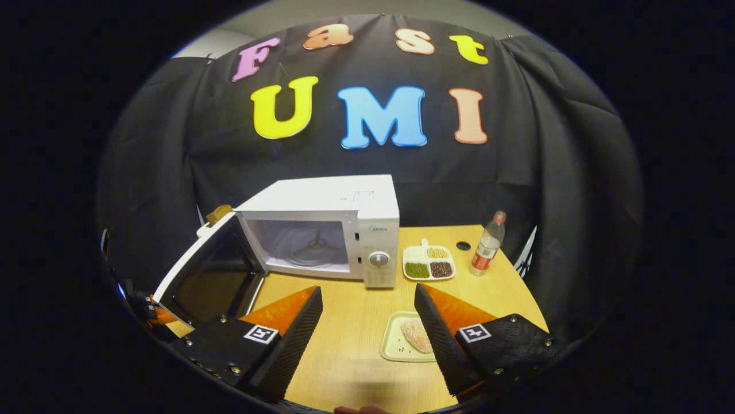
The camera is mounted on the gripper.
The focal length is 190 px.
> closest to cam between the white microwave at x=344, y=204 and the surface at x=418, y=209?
white microwave at x=344, y=204
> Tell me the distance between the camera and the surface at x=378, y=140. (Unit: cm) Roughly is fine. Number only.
65
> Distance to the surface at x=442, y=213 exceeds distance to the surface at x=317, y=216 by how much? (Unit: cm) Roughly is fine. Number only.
39
